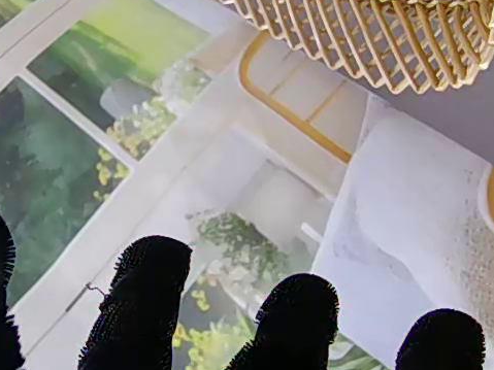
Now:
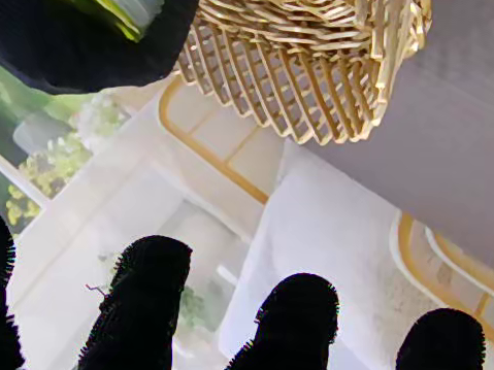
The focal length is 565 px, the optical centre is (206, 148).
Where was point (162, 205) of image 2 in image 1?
[245, 165]
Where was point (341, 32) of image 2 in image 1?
out of view
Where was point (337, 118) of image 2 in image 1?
[437, 64]
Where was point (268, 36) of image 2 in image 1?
out of view
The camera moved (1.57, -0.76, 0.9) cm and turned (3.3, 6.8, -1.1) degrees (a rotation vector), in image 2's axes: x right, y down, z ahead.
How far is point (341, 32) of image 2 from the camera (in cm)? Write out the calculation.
Same point in image 1: out of view, so can't triangulate
Depth ≈ 30.0 cm
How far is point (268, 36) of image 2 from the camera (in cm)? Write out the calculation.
Same point in image 1: out of view, so can't triangulate
Depth ≈ 33.8 cm
